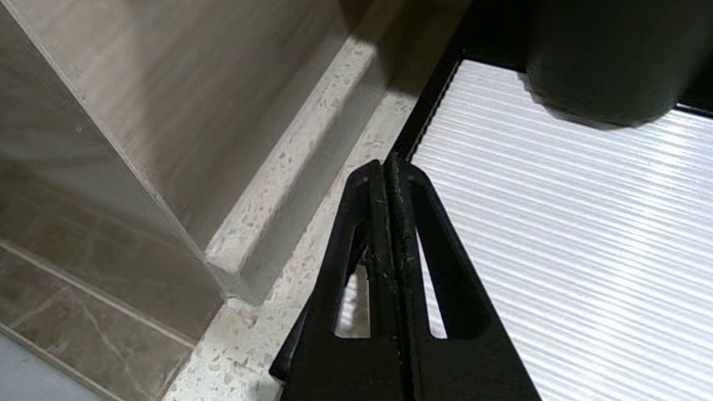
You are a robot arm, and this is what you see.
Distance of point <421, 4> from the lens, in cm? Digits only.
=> 32.2
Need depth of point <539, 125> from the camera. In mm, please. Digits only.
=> 202
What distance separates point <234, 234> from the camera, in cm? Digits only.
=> 22.1
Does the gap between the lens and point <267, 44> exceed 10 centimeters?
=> yes
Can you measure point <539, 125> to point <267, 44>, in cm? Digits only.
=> 11.1
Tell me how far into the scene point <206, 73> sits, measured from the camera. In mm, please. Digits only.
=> 179
